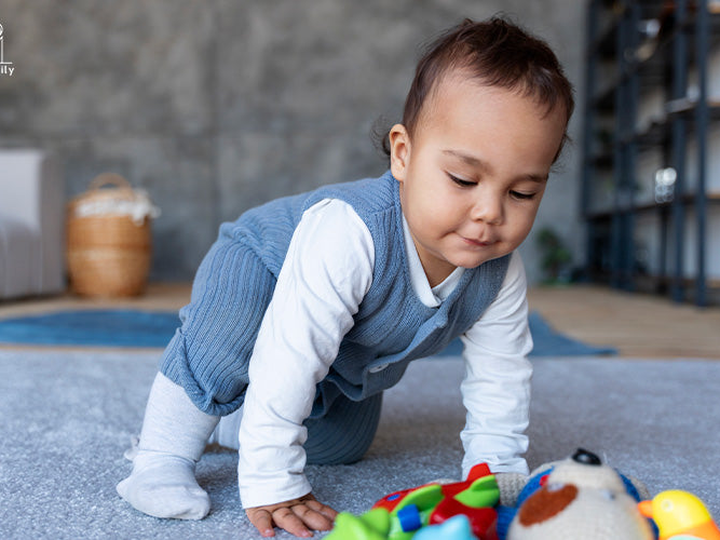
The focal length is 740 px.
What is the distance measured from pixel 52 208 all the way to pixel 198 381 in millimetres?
2799

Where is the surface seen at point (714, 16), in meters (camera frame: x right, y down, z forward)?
(1.39, -0.99, 2.92)

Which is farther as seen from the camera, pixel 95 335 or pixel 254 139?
pixel 254 139

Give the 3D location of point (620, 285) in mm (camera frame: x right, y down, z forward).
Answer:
(1413, 85, 4049)

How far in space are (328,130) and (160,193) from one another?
1.13m

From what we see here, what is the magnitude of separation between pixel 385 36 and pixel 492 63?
4.14 meters

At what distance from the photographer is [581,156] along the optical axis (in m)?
4.60

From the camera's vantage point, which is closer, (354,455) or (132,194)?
(354,455)

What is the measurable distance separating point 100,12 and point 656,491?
464 centimetres

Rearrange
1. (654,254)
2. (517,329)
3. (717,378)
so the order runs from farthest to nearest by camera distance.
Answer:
1. (654,254)
2. (717,378)
3. (517,329)

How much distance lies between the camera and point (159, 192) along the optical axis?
4656 mm

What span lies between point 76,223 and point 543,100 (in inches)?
120

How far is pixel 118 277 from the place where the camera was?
330 cm

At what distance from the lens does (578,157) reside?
465cm

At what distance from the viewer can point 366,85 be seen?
4590mm

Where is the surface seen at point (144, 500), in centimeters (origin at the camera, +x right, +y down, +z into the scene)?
(-19, 21, 67)

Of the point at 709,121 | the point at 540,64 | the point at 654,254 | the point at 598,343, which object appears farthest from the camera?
the point at 654,254

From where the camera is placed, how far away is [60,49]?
459cm

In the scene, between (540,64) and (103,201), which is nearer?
(540,64)

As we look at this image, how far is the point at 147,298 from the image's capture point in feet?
10.9

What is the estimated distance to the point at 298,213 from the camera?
803 millimetres

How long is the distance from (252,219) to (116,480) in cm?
32

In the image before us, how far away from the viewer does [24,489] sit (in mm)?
735
